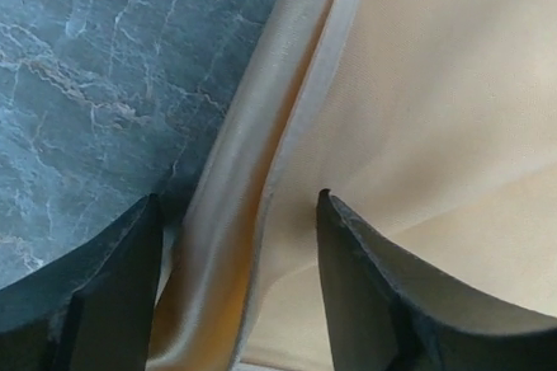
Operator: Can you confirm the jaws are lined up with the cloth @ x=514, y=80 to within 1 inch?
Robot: no
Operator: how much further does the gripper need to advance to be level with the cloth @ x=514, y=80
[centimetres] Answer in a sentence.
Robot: Counting only the direction the gripper points, the cloth @ x=514, y=80 is ahead of the jaw tips by 3.6 centimetres.
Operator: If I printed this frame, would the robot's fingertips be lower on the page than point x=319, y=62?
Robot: Yes.
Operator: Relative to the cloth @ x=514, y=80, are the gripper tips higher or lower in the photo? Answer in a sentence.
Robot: In the photo, the gripper tips appear lower than the cloth @ x=514, y=80.
